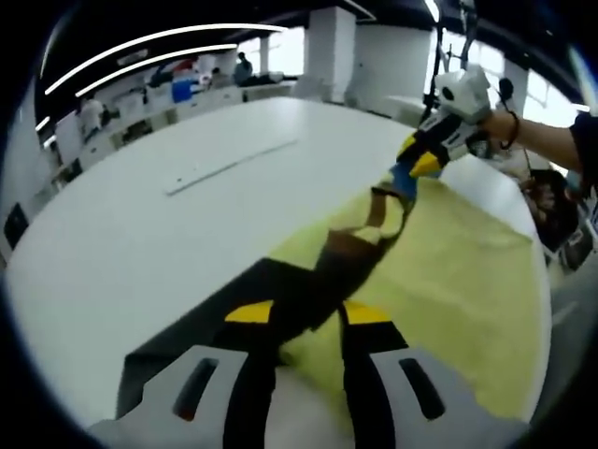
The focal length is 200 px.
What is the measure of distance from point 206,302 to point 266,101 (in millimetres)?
950

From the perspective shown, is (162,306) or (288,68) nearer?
(162,306)

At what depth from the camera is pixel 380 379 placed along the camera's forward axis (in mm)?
47

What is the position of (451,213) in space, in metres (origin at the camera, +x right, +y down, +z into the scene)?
(0.201, -0.008, 0.222)

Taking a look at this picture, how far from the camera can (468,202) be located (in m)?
0.249

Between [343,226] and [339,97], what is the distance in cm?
399.4

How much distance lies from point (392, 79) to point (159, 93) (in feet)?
14.386

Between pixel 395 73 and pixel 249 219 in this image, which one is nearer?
pixel 249 219

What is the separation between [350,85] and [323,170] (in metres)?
4.326

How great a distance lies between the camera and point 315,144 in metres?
0.373

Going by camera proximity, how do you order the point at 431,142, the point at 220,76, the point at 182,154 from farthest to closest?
1. the point at 220,76
2. the point at 182,154
3. the point at 431,142

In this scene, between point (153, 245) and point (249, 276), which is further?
point (153, 245)

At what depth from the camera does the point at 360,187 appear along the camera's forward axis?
0.852 feet

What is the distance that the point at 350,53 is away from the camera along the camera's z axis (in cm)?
311.8

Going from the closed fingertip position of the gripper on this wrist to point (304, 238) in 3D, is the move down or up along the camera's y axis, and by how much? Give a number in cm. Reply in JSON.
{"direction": "up", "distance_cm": 3.4}

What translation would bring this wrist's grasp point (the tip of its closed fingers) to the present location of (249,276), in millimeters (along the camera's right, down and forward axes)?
(-41, -6, 21)

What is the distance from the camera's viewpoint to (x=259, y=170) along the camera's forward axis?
0.287 meters

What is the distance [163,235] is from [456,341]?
11.92 inches

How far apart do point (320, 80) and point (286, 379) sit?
2.714m

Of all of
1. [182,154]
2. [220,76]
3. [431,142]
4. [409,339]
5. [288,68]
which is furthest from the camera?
[288,68]

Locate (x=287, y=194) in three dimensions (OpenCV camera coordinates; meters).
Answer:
(-0.024, -0.031, 0.242)

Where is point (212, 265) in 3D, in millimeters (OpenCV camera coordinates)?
(-84, 41, 160)

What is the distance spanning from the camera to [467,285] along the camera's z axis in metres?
0.140

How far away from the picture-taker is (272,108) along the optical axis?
2.248 feet

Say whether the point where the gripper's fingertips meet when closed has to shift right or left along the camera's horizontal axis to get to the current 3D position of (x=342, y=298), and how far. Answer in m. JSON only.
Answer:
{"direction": "right", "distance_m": 0.029}

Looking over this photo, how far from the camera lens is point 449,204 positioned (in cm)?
23.8

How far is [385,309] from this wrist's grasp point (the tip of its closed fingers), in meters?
0.064
